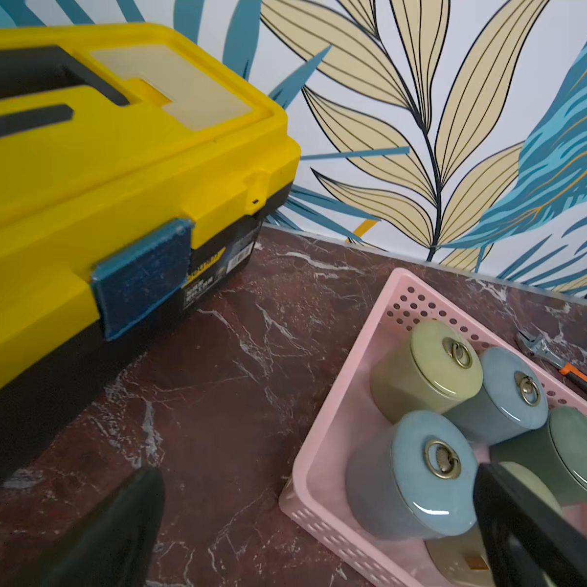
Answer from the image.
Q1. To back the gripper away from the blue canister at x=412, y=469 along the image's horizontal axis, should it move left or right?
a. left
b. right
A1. a. left

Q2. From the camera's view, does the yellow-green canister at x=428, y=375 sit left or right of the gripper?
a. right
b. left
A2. a. right

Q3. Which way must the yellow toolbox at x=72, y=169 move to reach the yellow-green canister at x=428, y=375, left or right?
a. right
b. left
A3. a. right

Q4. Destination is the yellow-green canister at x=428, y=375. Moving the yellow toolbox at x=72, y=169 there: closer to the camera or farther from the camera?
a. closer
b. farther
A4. b. farther

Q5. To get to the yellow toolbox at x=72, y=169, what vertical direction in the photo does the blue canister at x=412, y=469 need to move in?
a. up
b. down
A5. a. up

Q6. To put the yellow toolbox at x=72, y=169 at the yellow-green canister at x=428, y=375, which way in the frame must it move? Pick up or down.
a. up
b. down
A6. b. down

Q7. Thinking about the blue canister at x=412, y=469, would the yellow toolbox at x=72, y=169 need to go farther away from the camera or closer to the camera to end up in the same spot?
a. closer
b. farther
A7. b. farther

